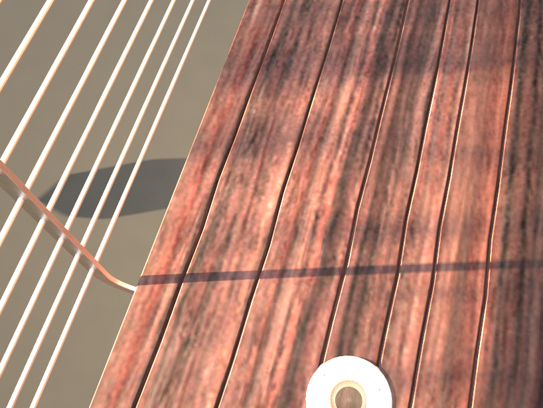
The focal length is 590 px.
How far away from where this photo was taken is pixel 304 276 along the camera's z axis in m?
1.31

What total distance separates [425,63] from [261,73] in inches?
17.2

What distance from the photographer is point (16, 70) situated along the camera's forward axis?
12332 mm

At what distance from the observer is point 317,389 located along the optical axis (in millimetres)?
1197

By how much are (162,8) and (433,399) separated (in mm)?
12641

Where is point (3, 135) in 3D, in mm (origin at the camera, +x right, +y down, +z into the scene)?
(-5224, -1346, 11751)

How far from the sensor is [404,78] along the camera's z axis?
152cm

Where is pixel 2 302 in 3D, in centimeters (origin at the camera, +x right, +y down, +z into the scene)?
(-43, 16, 96)

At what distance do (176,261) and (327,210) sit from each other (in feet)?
1.20

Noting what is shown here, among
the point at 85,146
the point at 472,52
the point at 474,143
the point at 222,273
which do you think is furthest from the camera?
the point at 85,146

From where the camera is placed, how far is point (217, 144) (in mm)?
1470

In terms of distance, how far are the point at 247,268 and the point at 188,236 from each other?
161 mm

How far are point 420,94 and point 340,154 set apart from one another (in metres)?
0.28

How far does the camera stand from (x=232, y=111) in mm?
1511

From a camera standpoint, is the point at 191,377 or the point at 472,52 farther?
the point at 472,52

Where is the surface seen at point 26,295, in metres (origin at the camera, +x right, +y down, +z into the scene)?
(-4.26, 1.58, 10.46)

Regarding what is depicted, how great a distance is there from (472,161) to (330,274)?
45cm

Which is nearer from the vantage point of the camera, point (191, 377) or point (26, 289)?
point (191, 377)

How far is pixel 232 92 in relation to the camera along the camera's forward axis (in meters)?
1.54

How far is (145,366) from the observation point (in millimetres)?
1245

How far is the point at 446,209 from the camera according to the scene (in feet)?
4.44

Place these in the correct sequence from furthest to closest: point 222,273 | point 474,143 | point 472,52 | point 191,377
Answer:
point 472,52 > point 474,143 > point 222,273 > point 191,377
